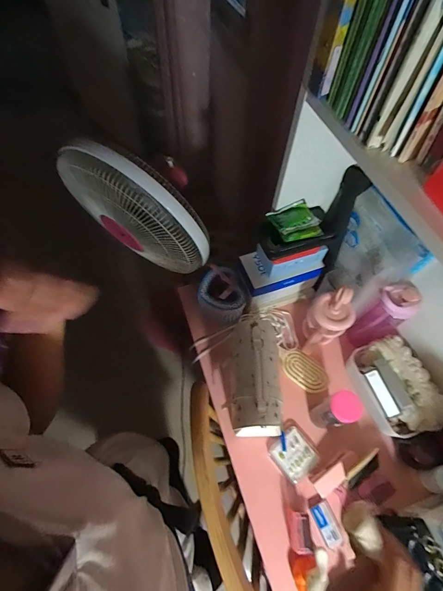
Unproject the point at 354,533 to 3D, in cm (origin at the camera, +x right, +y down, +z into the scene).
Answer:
(13.3, 23.7, 29.7)

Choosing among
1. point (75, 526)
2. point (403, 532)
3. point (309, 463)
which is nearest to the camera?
point (75, 526)

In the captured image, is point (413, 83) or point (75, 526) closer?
point (75, 526)

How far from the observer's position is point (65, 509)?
0.229m

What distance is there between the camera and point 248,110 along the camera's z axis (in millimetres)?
1301

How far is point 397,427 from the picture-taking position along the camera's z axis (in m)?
0.637

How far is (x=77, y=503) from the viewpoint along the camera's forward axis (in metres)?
0.241

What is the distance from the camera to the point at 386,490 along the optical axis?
2.028ft

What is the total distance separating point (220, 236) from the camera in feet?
5.678

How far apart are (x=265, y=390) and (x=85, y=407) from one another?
1197 millimetres

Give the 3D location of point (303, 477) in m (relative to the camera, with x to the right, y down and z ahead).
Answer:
(0.169, 0.374, 0.614)

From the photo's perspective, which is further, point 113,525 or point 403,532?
point 403,532

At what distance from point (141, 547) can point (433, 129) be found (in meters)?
0.513

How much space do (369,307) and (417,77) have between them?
467 mm

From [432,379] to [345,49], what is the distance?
61.6 centimetres

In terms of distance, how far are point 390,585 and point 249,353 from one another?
340 mm

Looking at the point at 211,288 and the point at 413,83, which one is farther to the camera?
the point at 211,288

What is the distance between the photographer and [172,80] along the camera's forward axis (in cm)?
174.4

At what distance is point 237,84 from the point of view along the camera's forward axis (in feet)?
4.084

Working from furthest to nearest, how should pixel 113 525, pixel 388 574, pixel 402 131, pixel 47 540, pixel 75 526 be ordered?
pixel 402 131
pixel 388 574
pixel 113 525
pixel 75 526
pixel 47 540

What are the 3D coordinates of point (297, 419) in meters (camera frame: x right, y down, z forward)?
(0.173, 0.281, 0.677)

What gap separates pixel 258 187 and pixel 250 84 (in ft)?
1.697

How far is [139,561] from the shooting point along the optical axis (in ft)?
0.847
